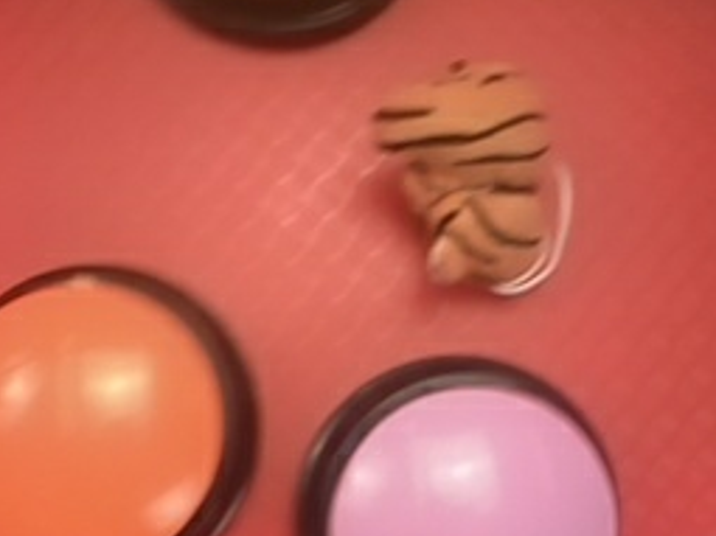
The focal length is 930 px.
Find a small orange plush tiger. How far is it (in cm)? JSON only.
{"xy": [484, 183], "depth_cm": 23.0}
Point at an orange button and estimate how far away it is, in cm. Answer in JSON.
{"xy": [80, 408], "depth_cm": 22.6}
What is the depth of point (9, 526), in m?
0.226
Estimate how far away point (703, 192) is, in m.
0.264
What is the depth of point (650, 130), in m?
0.265
